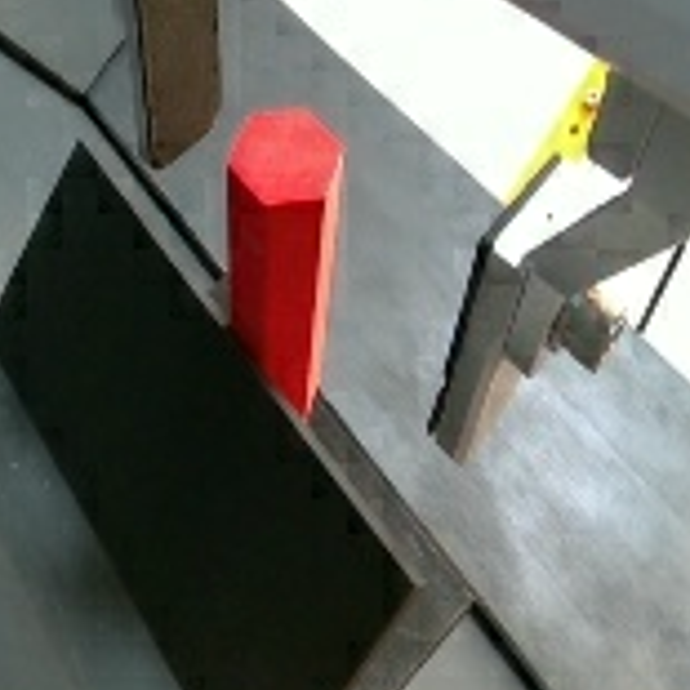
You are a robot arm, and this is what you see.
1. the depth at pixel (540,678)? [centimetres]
33.5
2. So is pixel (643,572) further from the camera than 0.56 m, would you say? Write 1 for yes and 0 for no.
0
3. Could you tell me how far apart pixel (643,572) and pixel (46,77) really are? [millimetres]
435
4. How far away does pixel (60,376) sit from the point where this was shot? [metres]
0.167
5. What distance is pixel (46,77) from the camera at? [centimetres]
46.7
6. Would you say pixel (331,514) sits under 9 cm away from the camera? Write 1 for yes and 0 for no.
0
